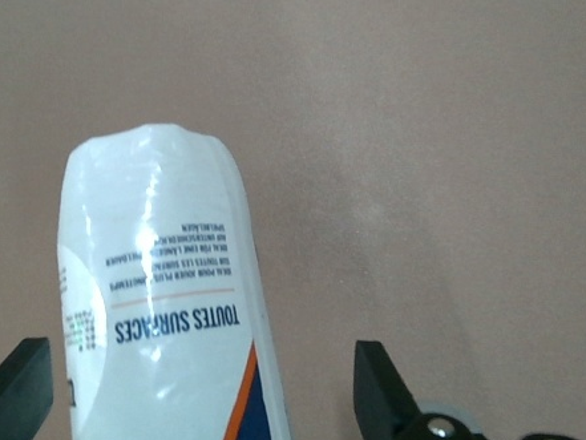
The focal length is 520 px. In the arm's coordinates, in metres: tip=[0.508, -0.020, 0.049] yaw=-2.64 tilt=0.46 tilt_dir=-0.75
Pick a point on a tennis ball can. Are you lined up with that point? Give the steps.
Tennis ball can: at (165, 303)
Going straight down, the gripper lands at: (203, 370)
Error right in the picture ≈ -0.006 m
Error up in the picture ≈ 0.019 m
Picture right, in the arm's axes = (cos(yaw), sin(yaw)) = (cos(-2.64), sin(-2.64)) = (-0.877, -0.481)
Picture up, in the arm's axes = (-sin(yaw), cos(yaw)) = (0.481, -0.877)
Move = error right × picture right + error up × picture up = -0.006 × (-0.877, -0.481) + 0.019 × (0.481, -0.877) = (0.014, -0.014) m
Target = tip + move = (0.508, -0.020) + (0.014, -0.014) = (0.522, -0.034) m
Length of the move = √(0.014² + (-0.014)²) = 0.01980 m
Lined up (within 0.02 m)? 0.01980 < 0.02, so yes
